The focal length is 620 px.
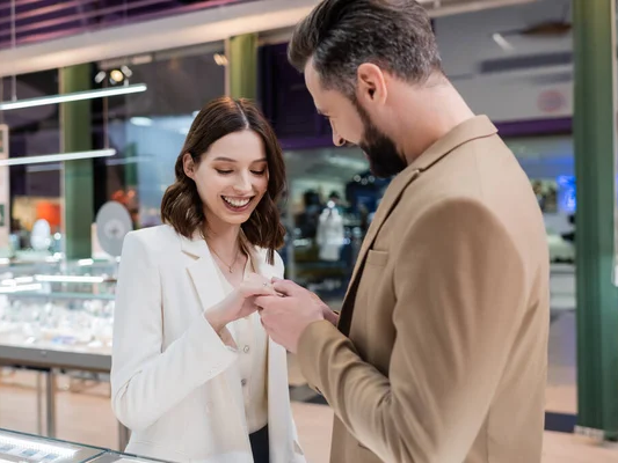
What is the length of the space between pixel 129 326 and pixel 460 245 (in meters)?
0.83

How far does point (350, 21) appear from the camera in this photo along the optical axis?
2.91 feet

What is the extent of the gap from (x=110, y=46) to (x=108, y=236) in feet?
6.21

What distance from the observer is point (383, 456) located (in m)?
0.80

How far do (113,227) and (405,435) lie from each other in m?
5.84

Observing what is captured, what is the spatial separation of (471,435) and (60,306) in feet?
11.7

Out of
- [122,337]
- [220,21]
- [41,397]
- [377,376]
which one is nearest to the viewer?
[377,376]

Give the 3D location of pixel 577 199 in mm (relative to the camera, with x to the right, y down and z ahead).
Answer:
(1961, -232, 4520)

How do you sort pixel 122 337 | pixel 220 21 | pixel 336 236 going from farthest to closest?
1. pixel 336 236
2. pixel 220 21
3. pixel 122 337

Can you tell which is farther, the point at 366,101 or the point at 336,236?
the point at 336,236

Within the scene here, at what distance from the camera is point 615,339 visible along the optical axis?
446 cm

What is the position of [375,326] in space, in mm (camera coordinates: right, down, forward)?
(91, 131, 848)

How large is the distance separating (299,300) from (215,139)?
0.62 m

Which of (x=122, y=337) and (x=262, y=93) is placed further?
(x=262, y=93)

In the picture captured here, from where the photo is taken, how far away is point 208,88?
6.30m

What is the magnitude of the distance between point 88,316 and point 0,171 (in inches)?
131

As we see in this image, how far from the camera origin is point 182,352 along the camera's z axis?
124 cm

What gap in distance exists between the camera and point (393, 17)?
88 cm

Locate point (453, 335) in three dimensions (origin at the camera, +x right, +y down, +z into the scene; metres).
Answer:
(0.17, 0.12, 0.73)

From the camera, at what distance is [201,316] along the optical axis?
4.13 ft

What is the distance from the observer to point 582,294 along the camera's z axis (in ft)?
14.8

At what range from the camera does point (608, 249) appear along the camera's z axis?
444 cm

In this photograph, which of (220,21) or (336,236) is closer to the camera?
(220,21)
